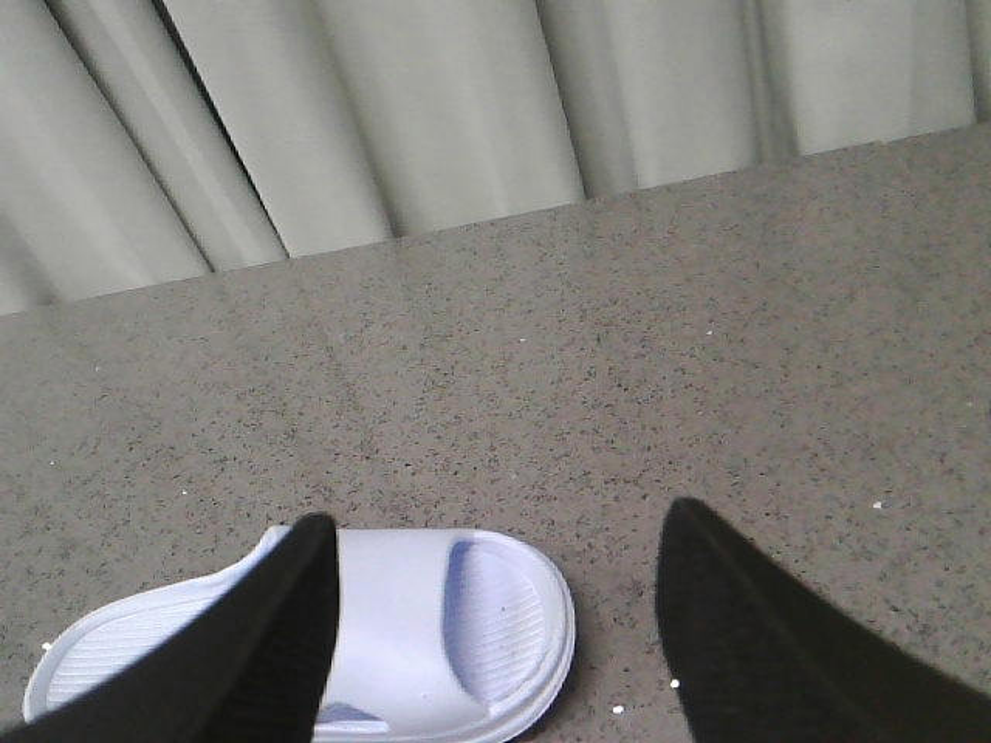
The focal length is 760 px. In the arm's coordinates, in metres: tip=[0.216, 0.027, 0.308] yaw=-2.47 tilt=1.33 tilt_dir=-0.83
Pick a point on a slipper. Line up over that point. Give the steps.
Slipper: at (456, 649)
Going straight down, the gripper lands: below the picture
Offset right in the picture: about -0.062 m
Offset up in the picture: about 0.098 m
Picture right, in the arm's axes = (cos(yaw), sin(yaw)) = (cos(-2.47), sin(-2.47)) = (-0.783, -0.622)
Picture up, in the arm's axes = (-sin(yaw), cos(yaw)) = (0.622, -0.783)
Move = offset right * picture right + offset up * picture up = -0.062 * (-0.783, -0.622) + 0.098 * (0.622, -0.783) = (0.110, -0.038) m
Target = tip + move = (0.216, 0.027) + (0.110, -0.038) = (0.326, -0.011) m
Distance to move = sqrt(0.110^2 + (-0.038)^2) = 0.116 m
Lined up to begin with (within 0.02 m)? 0.116 >= 0.02, so no
